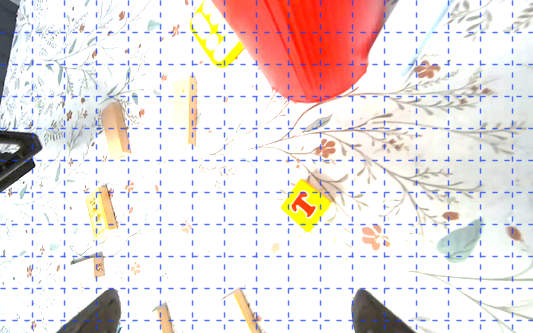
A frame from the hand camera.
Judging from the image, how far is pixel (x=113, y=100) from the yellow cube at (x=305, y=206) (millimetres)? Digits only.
313
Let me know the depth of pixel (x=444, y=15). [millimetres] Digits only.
163
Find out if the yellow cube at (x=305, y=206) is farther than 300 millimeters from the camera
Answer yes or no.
No
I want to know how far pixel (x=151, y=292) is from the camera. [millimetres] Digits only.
251
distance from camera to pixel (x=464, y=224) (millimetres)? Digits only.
176
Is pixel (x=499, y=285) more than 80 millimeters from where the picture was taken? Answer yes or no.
Yes
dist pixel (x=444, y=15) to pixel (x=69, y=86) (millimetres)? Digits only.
497
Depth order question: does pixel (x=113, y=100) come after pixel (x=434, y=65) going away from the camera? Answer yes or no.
Yes
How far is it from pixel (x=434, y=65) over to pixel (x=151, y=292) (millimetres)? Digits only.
336
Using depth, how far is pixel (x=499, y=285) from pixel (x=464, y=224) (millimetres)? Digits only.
37
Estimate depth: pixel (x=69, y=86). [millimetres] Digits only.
365
